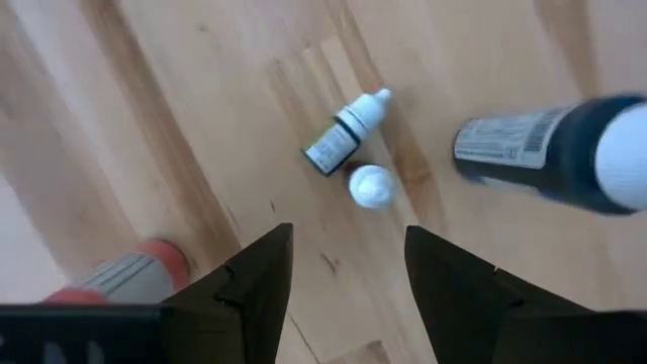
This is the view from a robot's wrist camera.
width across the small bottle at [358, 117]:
1.7 centimeters
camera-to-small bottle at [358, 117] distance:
15.0 centimeters
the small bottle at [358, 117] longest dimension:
5.0 centimeters
